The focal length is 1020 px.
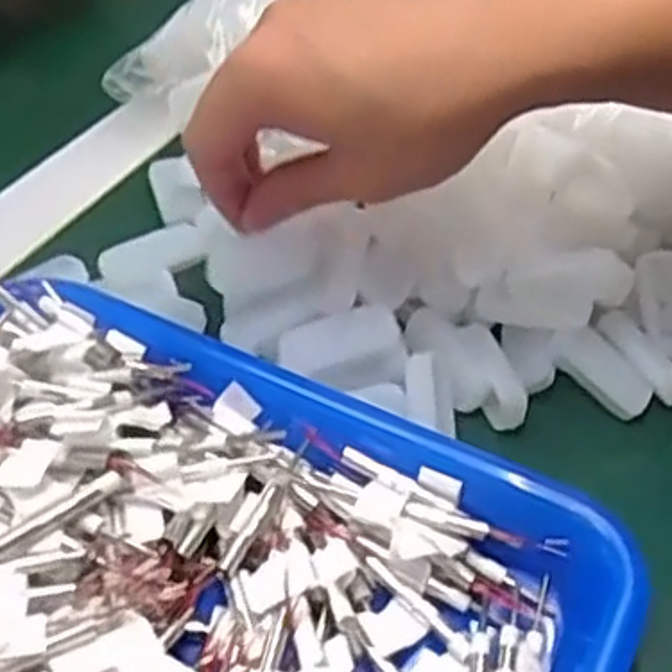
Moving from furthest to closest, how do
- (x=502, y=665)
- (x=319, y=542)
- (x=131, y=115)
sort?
(x=131, y=115), (x=319, y=542), (x=502, y=665)

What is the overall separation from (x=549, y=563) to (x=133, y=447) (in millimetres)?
129

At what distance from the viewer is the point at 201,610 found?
1.020ft

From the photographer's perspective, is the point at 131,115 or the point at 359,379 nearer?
the point at 359,379

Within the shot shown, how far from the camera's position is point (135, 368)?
35.7 centimetres

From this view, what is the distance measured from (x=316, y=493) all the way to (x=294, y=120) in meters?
0.118

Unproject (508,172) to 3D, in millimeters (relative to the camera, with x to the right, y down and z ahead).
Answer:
(68, -64, 391)

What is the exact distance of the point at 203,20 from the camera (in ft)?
1.605

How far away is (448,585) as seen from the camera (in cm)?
31.7

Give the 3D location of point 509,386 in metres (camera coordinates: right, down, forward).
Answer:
(0.062, 0.017, 0.365)

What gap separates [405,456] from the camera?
1.097 feet

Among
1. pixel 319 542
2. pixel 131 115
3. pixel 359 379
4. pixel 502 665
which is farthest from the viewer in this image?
pixel 131 115

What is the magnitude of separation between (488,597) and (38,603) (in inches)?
5.00

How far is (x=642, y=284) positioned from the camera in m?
0.396

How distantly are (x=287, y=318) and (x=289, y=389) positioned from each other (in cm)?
4.3

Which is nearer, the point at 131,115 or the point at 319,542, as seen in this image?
the point at 319,542

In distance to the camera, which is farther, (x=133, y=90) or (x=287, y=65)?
(x=133, y=90)

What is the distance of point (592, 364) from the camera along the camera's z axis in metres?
0.373

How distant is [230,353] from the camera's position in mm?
360

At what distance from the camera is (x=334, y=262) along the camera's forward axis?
0.389 metres

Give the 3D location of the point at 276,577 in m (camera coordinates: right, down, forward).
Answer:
(-0.016, 0.068, 0.310)

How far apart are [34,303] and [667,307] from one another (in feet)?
0.782

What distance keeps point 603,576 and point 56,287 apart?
0.213 m
